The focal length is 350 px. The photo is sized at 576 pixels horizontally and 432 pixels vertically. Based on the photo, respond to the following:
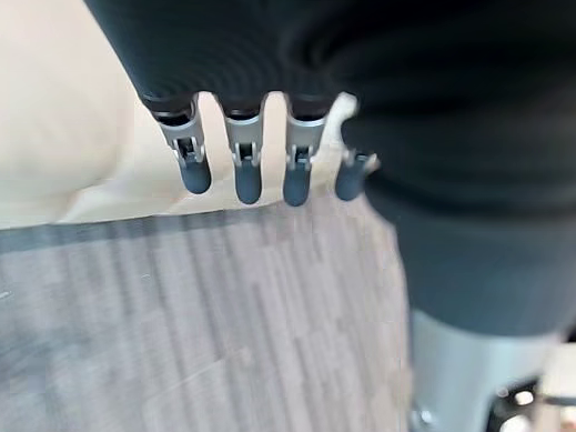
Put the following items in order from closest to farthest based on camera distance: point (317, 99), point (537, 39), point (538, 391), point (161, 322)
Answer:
point (537, 39) < point (538, 391) < point (317, 99) < point (161, 322)

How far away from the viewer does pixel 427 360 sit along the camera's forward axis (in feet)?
0.228

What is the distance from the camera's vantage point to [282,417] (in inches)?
32.25

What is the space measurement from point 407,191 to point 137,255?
0.696 m

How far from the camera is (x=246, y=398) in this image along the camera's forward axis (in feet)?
2.492

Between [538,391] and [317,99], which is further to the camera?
[317,99]

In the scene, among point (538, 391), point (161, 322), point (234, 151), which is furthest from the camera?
point (161, 322)

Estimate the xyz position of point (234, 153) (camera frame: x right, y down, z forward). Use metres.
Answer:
(-0.025, -0.029, 0.172)

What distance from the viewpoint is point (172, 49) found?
7.7 centimetres

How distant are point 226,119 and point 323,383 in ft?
3.206

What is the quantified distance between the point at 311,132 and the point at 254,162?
0.145ft

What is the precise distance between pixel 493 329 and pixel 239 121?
0.398ft

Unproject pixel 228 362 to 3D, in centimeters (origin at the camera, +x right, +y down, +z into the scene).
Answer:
(-13.3, 32.6, 74.8)

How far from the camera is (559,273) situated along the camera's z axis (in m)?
0.052

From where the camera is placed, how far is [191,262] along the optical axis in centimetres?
75.7

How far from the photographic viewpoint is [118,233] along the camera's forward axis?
665 millimetres

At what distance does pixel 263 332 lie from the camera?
2.775 feet

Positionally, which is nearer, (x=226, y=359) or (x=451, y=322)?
(x=451, y=322)

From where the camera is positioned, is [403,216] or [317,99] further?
[317,99]

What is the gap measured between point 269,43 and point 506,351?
0.072m

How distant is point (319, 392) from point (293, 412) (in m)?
0.118

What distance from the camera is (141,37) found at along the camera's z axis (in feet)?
0.245

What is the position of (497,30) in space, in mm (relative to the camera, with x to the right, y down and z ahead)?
(26, -23, 45)
